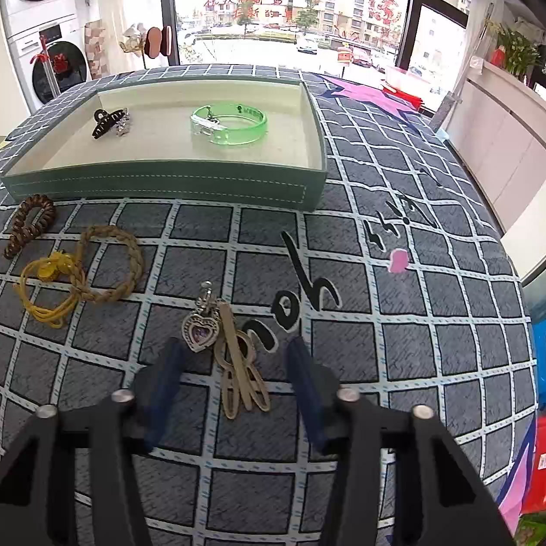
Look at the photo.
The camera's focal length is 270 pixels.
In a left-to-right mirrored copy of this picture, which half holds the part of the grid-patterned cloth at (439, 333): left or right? left
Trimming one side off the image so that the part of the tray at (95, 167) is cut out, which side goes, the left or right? left
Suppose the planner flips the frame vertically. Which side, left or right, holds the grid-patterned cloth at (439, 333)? right
